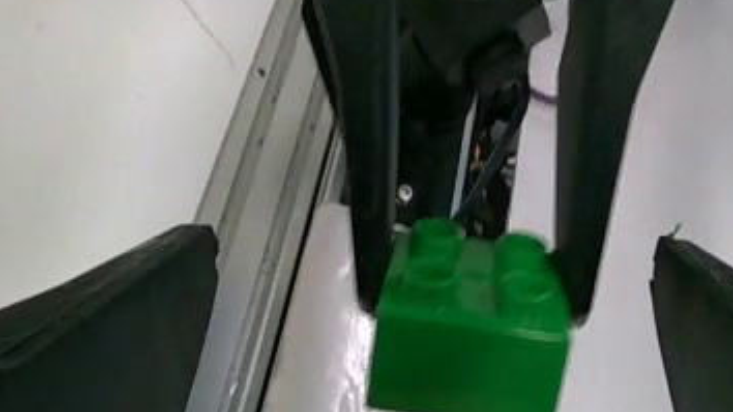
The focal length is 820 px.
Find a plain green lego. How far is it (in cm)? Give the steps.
Position in the image: (473, 319)
Endpoints: (377, 309), (570, 337)
Size in pixels = √((570 − 377)² + (337 − 309)²) = 195 px
Real size ≈ 3.1 cm
Depth = focal length × real size ÷ size in pixels = 820 × 3.1 ÷ 195 = 13.0 cm
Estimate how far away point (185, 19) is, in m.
0.513
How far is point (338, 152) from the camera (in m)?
0.514
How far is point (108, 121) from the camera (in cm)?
46.1
